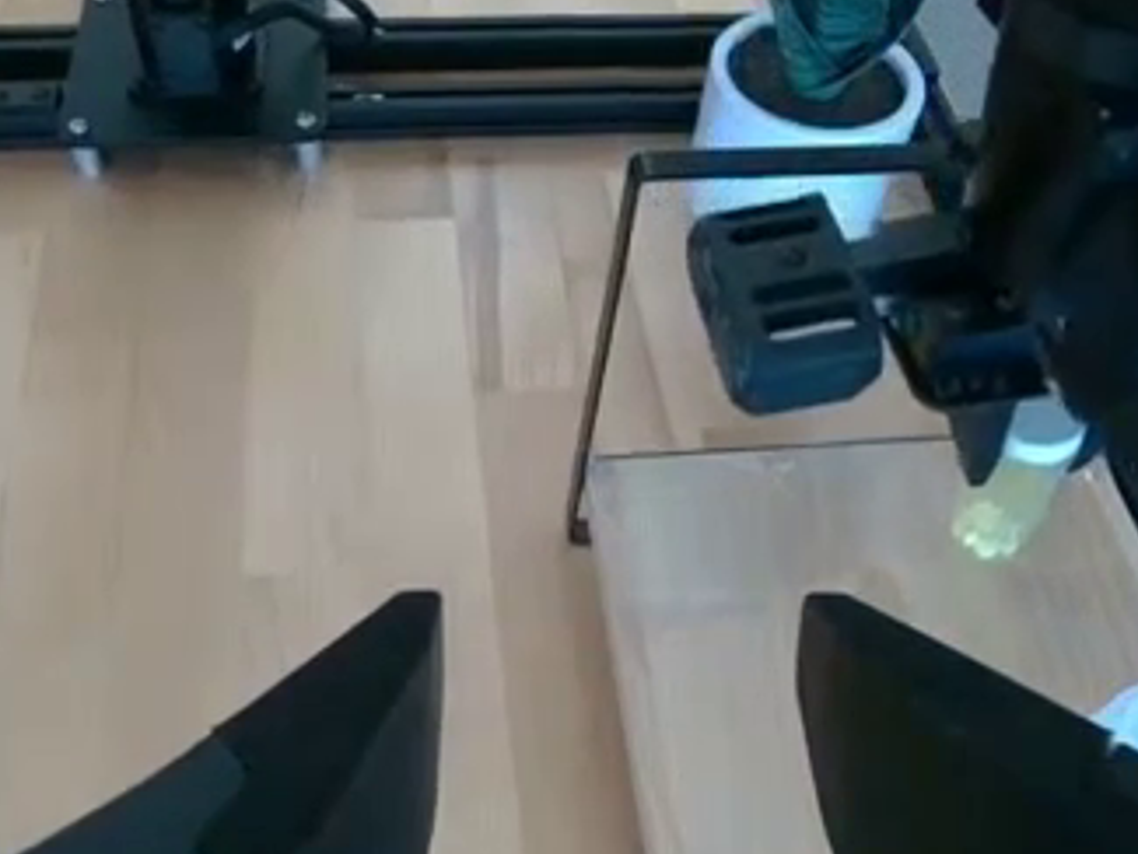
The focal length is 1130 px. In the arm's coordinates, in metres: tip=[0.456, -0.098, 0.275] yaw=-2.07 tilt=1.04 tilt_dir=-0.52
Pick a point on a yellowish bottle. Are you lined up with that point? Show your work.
Yellowish bottle: pixel (1003, 505)
Spot straight below the gripper: below the image
Offset right in the image ≈ 0.147 m
Offset up in the image ≈ 0.154 m
Image right, in the arm's axes = (cos(yaw), sin(yaw)) = (cos(-2.07), sin(-2.07)) = (-0.479, -0.878)
Image up, in the arm's axes = (-sin(yaw), cos(yaw)) = (0.878, -0.479)
Move = offset right · image right + offset up · image up = 0.147 · (-0.479, -0.878) + 0.154 · (0.878, -0.479) = (0.065, -0.203) m
Target = tip + move = (0.456, -0.098) + (0.065, -0.203) = (0.521, -0.301) m
Length of the move = √(0.065² + (-0.203)²) = 0.213 m
Lined up (within 0.02 m)? 0.213 ≥ 0.02, so no
